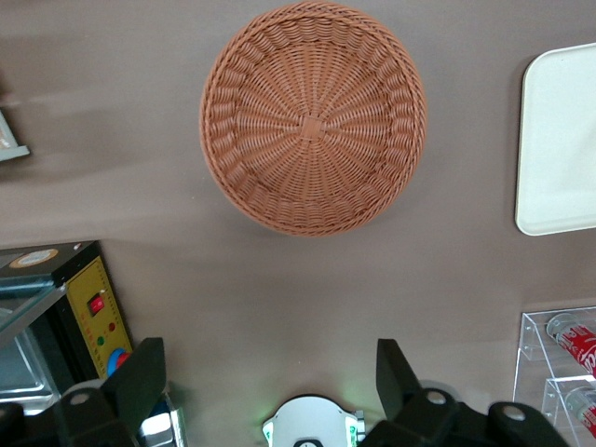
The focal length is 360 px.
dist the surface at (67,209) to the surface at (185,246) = 7.6 inches
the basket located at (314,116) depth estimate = 19.6 inches
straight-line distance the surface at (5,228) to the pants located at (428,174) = No pants in this image
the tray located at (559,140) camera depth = 20.5 inches
